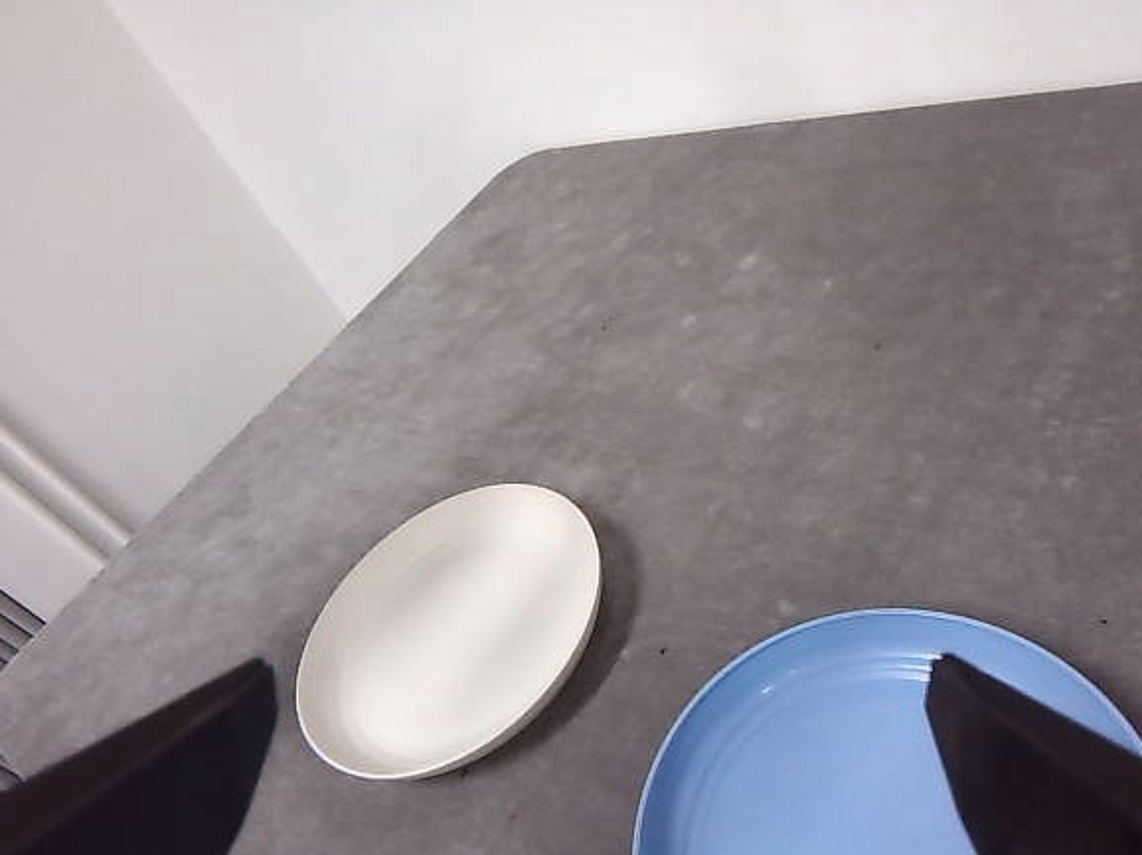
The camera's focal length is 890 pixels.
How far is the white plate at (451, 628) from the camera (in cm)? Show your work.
Real size ~ 19.9 cm
Opposite edges: (324, 762), (578, 508)
Size in the image = sqrt((578 - 324)**2 + (762 - 508)**2) = 359 px
Depth = focal length * real size / size in the image = 890 * 19.9 / 359 = 49.3 cm
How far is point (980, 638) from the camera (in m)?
0.38
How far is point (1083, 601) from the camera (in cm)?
39.1
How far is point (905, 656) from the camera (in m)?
0.39
